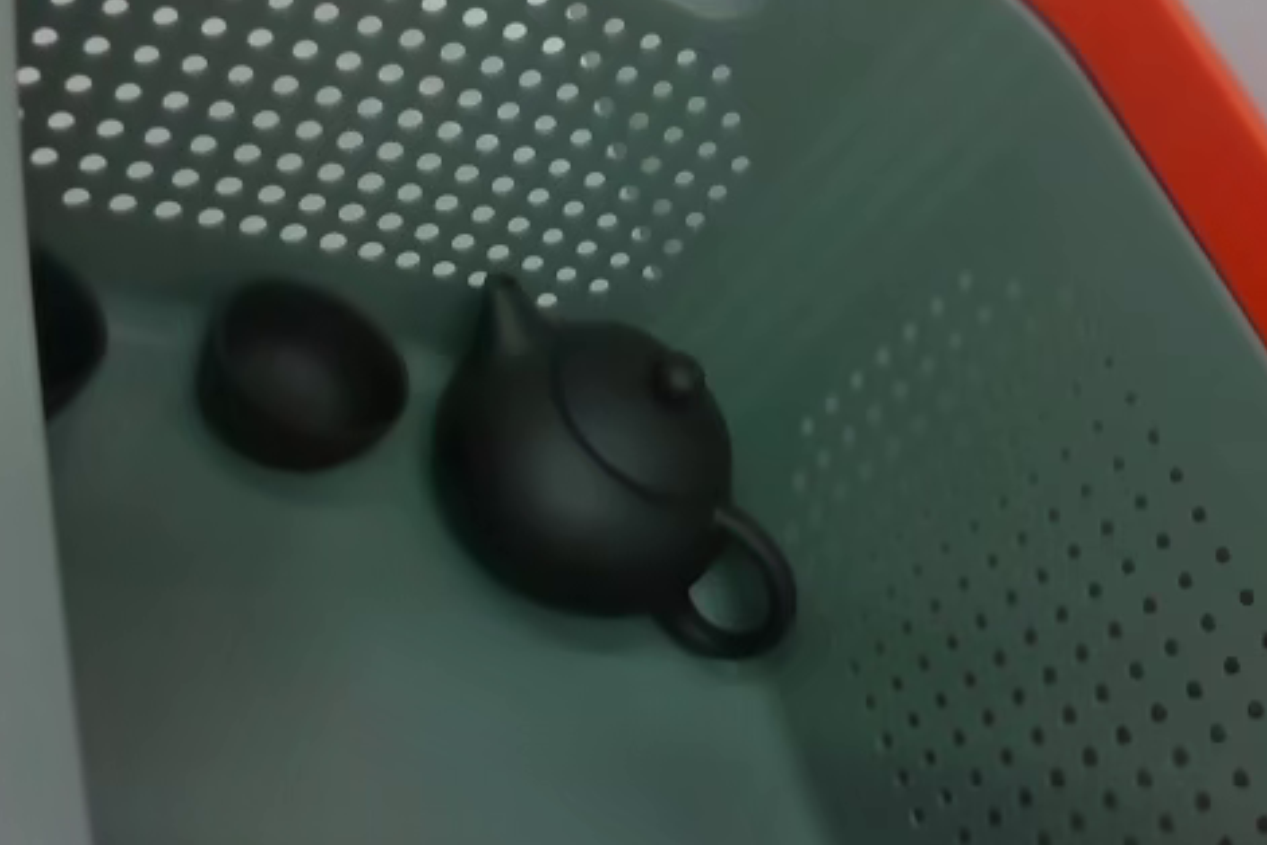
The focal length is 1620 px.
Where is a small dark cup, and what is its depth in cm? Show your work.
Location: (299, 370)
Edges: (212, 331), (385, 430)
Apparent span = sqrt((385 - 212)^2 + (430 - 331)^2) = 199 px
Actual span: about 4.4 cm
Depth = focal length * actual span / apparent span = 1620 * 4.4 / 199 = 35.8 cm
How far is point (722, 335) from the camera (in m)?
0.440
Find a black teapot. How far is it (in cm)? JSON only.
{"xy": [601, 469], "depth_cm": 38.2}
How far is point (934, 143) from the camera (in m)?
0.396
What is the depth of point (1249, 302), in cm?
33.9
